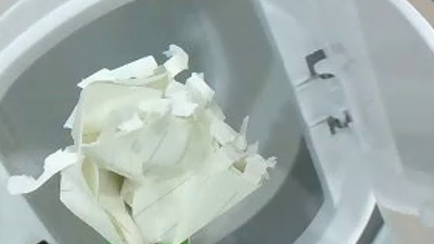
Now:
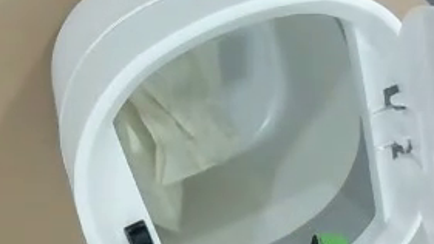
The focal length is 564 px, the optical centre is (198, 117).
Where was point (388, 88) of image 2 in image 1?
[310, 55]
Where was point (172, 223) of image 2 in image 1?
hidden
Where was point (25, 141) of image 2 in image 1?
out of view
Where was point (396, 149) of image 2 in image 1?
[332, 123]
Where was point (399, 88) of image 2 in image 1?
[324, 54]
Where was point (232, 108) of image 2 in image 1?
hidden
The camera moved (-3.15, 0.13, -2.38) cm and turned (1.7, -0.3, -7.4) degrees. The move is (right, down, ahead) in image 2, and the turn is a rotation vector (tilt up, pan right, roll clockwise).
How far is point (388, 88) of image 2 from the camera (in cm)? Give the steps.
In image 1: (310, 55)
Lens distortion: too large to triangulate
Depth by eye ≈ 19.8 cm
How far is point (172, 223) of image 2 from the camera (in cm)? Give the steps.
In image 1: hidden, so can't triangulate
Depth by eye ≈ 31.9 cm
